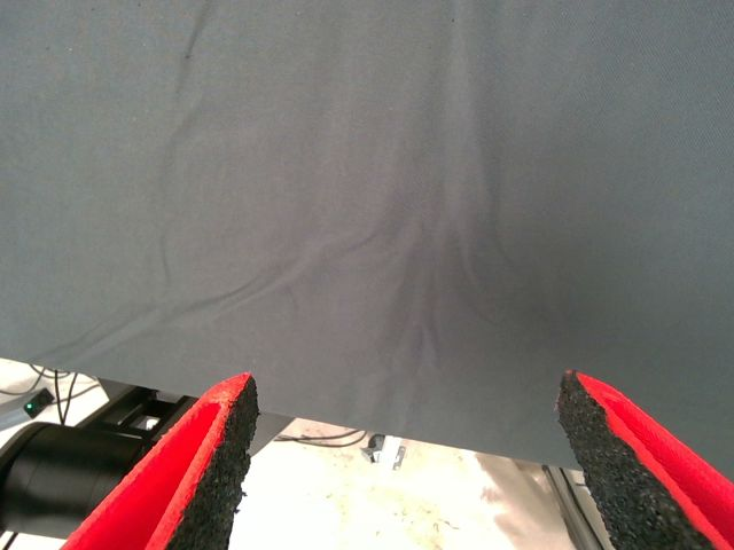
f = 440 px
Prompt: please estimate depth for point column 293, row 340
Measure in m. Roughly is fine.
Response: 0.28 metres

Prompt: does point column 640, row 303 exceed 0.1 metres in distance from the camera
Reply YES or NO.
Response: YES

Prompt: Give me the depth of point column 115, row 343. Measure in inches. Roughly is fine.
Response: 11 inches

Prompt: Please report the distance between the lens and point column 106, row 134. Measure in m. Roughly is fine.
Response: 0.23 metres

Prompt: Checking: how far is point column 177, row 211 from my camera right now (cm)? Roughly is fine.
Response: 25 centimetres

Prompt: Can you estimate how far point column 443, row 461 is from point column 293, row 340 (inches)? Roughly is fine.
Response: 55 inches

